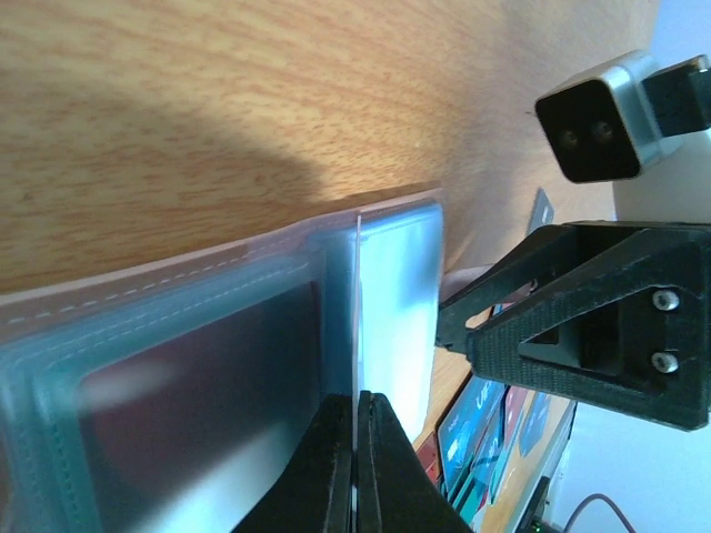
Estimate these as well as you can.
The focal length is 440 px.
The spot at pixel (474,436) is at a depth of 0.264 metres.
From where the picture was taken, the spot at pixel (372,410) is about 0.083 metres away.
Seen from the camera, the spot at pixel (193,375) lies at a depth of 0.076 metres.
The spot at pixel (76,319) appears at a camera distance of 0.067 metres.
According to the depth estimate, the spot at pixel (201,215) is 0.087 metres from the camera.
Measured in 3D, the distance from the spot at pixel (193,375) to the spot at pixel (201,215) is 0.032 metres.
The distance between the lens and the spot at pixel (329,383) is 0.108 metres.
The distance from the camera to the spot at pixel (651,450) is 0.714 metres.
